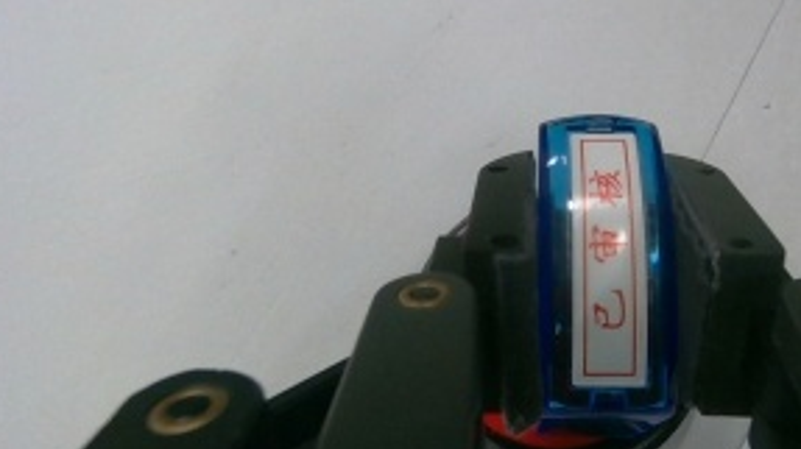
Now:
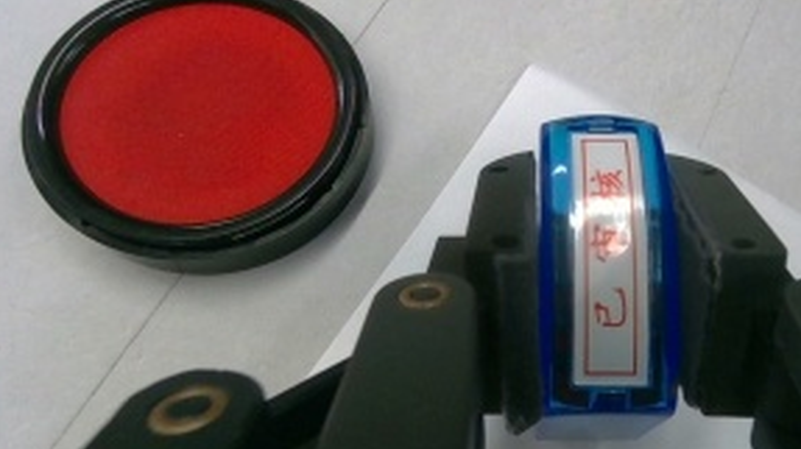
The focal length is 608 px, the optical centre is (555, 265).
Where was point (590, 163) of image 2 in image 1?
moved
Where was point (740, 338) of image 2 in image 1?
on the gripper
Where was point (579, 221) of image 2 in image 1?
moved
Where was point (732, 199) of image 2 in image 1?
on the gripper
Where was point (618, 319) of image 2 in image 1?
moved
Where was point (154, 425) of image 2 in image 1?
on the gripper
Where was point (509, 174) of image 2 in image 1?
on the gripper
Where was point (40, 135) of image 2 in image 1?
hidden
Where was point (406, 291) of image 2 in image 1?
on the gripper
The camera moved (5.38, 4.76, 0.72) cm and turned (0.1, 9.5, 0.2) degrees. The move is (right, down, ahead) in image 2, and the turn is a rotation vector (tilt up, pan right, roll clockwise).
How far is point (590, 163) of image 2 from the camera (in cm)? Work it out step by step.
Match in image 1: it moved, so can't triangulate
Depth by eye ≈ 8.4 cm
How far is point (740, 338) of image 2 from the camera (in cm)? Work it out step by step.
Match in image 1: it moves with the camera, so can't triangulate
Depth by eye ≈ 8.2 cm
